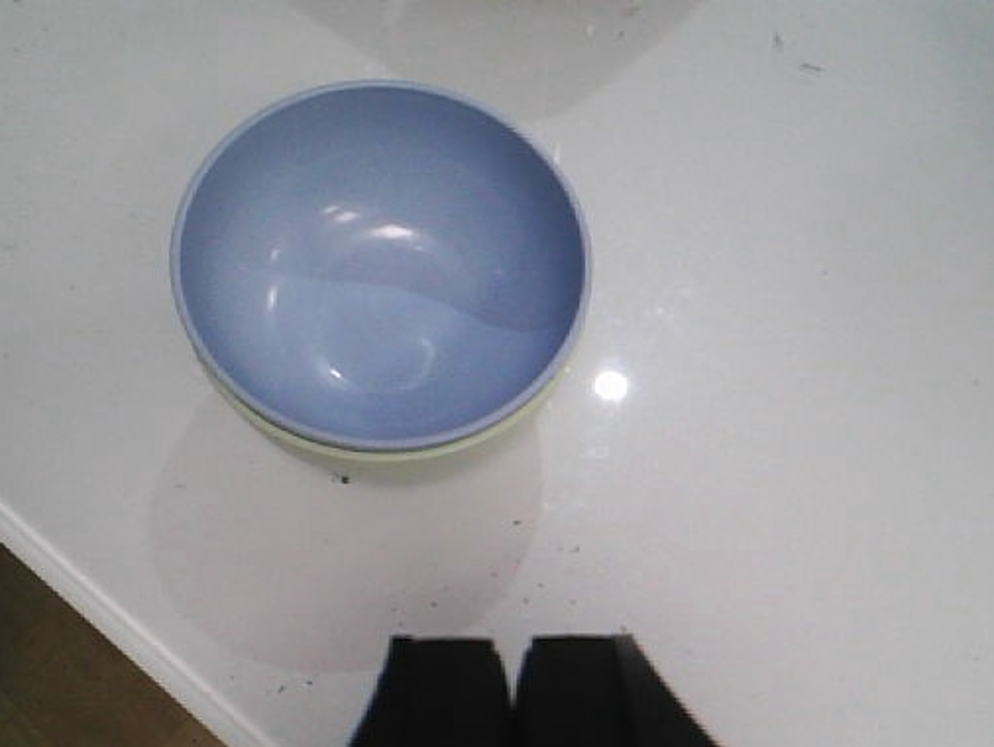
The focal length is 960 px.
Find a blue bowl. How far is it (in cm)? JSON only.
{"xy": [380, 246], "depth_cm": 37.1}
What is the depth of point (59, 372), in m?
0.374
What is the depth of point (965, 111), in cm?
46.3
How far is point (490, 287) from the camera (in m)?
0.364
